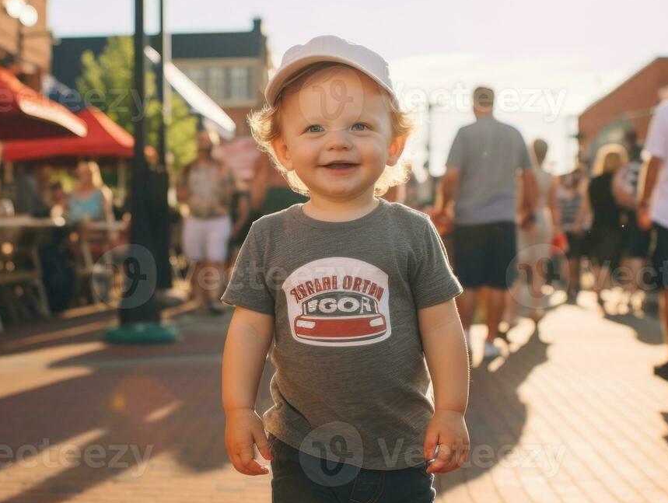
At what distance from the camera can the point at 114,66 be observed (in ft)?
108

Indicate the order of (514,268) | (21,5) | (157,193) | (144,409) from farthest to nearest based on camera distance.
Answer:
(21,5) > (157,193) > (514,268) > (144,409)

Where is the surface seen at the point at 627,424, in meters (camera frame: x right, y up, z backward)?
(1.54, -0.91, -5.08)

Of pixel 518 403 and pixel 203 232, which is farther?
pixel 203 232

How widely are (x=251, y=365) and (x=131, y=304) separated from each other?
6915 mm

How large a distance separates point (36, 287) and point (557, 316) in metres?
6.27

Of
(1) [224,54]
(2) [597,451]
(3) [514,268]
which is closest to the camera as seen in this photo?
(2) [597,451]

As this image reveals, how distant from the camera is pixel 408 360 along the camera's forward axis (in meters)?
2.02

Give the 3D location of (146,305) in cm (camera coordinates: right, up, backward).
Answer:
(-168, -48, -868)

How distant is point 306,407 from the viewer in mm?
2022

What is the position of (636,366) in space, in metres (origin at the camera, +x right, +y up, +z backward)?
(2.20, -0.84, -7.06)

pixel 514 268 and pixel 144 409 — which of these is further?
pixel 514 268

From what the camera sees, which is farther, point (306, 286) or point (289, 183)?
point (289, 183)

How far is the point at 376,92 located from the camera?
2080 mm

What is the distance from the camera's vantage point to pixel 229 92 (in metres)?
54.7

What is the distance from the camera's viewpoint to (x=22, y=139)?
38.6 feet

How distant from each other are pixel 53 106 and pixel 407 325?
981 centimetres

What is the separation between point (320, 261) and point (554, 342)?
22.7ft

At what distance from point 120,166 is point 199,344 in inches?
420

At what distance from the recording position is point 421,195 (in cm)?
4356

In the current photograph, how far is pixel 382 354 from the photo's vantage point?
199 centimetres

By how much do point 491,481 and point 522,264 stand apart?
6.57 metres

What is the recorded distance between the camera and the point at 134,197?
8682 millimetres
